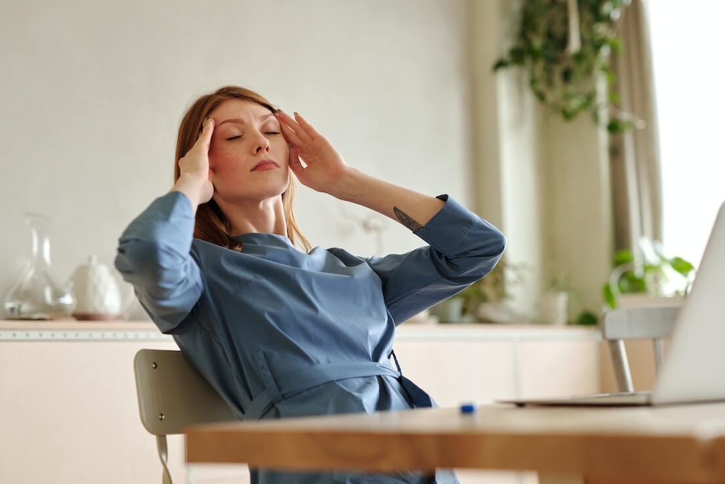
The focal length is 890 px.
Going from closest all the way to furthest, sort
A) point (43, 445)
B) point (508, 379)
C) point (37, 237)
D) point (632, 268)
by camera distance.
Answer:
point (43, 445)
point (37, 237)
point (508, 379)
point (632, 268)

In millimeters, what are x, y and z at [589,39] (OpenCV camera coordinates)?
(1138, -1015, 4478)

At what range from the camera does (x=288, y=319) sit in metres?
1.34

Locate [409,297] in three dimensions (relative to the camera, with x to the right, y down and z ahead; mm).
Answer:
(86, 101, 1617)

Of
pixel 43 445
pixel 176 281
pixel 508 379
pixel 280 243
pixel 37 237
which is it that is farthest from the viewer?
pixel 508 379

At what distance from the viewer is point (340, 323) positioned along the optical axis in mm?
1372

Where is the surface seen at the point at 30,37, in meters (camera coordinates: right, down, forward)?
(-1.16, -0.72, 3.15)

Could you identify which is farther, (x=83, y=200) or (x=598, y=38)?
(x=598, y=38)

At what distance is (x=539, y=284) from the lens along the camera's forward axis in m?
4.55

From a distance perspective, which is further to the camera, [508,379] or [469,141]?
[469,141]

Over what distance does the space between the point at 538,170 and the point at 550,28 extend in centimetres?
73

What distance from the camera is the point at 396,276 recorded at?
1.59 m

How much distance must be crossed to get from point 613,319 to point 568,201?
8.90 feet

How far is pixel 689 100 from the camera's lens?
440 cm

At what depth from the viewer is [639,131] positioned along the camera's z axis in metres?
4.53

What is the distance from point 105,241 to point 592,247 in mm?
2461

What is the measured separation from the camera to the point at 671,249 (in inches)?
172

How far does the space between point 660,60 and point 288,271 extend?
364cm

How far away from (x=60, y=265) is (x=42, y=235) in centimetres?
18

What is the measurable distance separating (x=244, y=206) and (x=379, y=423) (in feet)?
2.93

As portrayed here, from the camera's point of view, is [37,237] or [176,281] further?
[37,237]

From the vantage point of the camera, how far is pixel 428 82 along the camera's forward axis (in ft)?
14.4

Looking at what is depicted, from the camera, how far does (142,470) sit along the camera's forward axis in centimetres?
260
